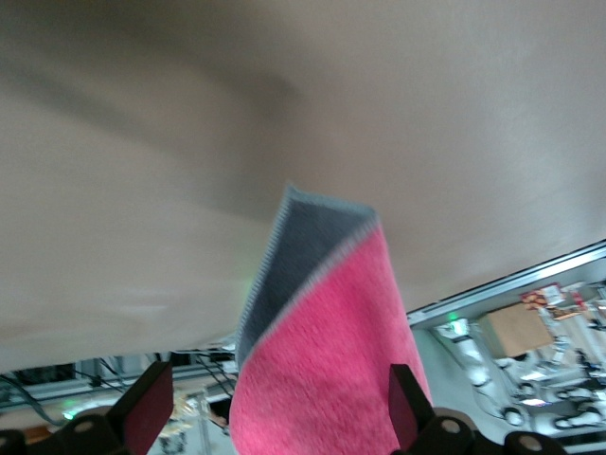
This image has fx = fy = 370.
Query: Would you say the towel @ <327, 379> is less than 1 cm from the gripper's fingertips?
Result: no
